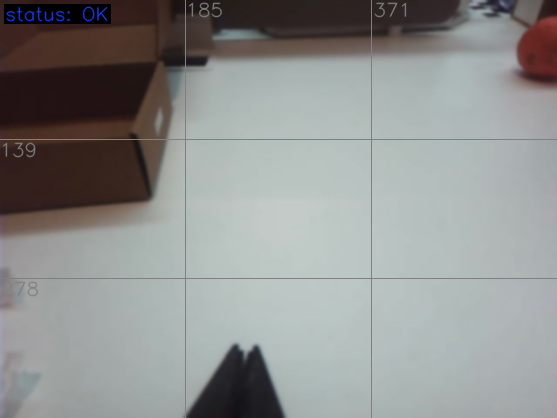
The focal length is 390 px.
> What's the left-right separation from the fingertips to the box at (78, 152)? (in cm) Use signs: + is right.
-15.2
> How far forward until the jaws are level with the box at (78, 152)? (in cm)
21.5
